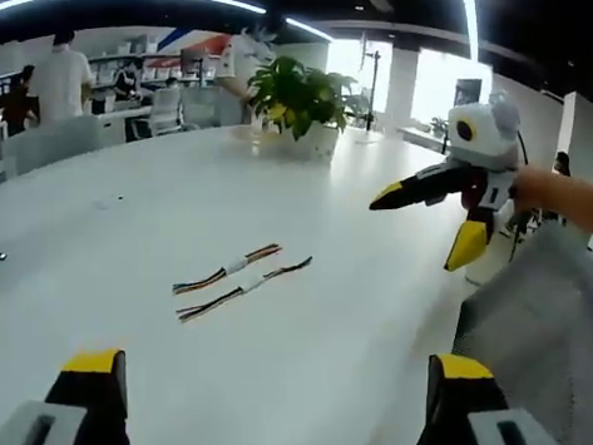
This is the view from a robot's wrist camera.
Depth of the surface at [117, 68] from the viewer? 397.3 centimetres
Which is the more faraway one, the surface at [208, 26] or the surface at [268, 315]? The surface at [208, 26]
Camera-to-surface at [122, 400] range? 6.3 centimetres
Can you estimate how far the surface at [70, 217] is from the surface at [268, 315]? 42.1 centimetres
How far apart are the surface at [117, 68] and the surface at [122, 400] in real space, point to point? 638.8 centimetres
What distance is the surface at [70, 217] from the camera at? 36.2 centimetres
What's the difference between how far the surface at [371, 147] is and how far the surface at [208, 267] is from the camera? 90.4 centimetres
Please give distance of the surface at [208, 26] from the surface at [371, 147]. 574.6 centimetres
